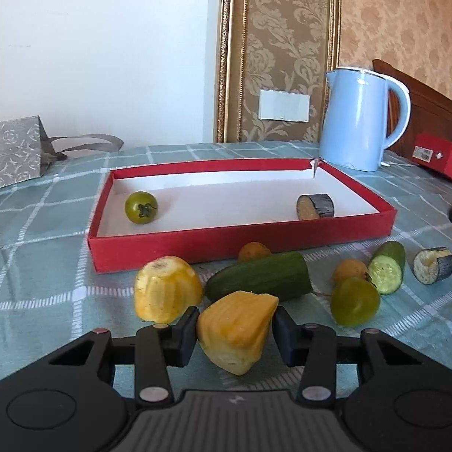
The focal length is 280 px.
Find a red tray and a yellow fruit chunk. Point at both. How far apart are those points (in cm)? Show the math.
Red tray: at (239, 237), depth ≈ 22.3 cm
Yellow fruit chunk: at (239, 315), depth ≈ 12.8 cm
Offset in the image plane ≈ 4.0 cm
Depth offset = 22.3 − 12.8 = 9.5 cm
Total distance = √(offset in the image plane² + depth offset²) = √(4.0² + 9.5²) = 10.3 cm
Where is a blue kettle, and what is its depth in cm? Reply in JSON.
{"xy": [361, 119], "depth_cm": 50.9}
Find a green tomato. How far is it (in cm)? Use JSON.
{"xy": [141, 207], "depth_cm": 25.9}
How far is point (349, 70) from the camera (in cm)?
47.0
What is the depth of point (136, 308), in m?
0.169
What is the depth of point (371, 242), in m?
0.282
